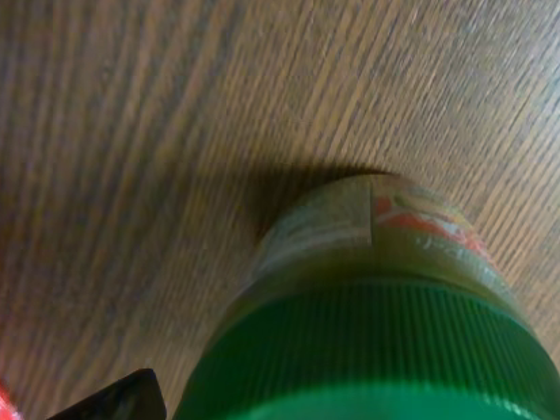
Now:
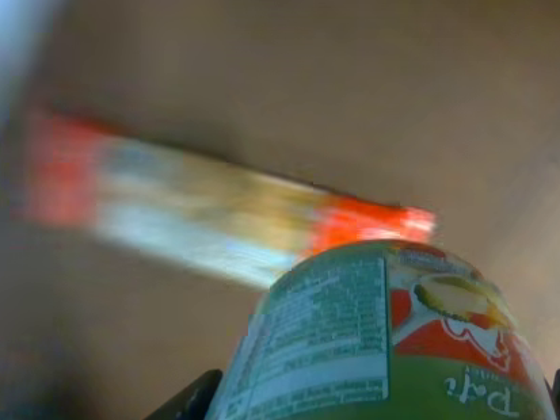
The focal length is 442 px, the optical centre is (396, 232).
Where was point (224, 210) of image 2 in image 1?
out of view
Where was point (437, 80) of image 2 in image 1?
out of view
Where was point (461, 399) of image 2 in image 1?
on the gripper
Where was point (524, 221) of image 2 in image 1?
[229, 109]
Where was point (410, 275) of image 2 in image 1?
moved
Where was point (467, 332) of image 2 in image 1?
moved
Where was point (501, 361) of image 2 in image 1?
on the gripper
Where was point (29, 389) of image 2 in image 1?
out of view
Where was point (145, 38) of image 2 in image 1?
out of view
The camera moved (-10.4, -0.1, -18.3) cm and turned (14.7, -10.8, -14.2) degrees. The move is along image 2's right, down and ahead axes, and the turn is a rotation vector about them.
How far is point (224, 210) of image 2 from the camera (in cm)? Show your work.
In image 1: out of view, so can't triangulate
Estimated depth ~ 31.6 cm
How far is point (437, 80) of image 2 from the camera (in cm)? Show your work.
In image 1: out of view, so can't triangulate
Estimated depth ~ 30.5 cm
